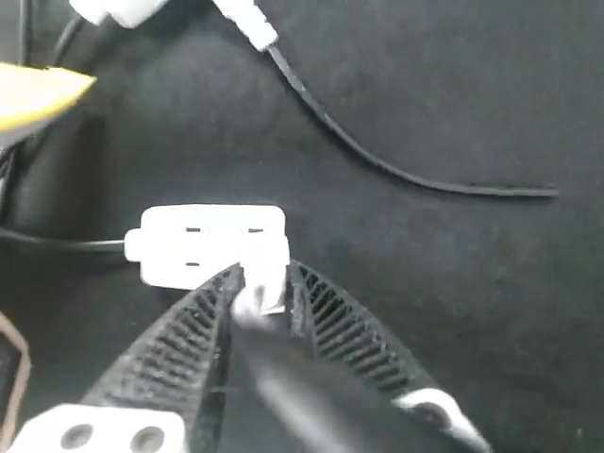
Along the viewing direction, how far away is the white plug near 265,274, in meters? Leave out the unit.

0.128

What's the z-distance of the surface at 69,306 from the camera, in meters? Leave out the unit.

0.167

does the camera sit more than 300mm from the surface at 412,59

no

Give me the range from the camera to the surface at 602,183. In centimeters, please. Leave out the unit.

15.7

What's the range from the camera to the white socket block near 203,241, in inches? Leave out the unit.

5.8

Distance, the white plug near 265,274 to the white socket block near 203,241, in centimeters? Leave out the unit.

3.1

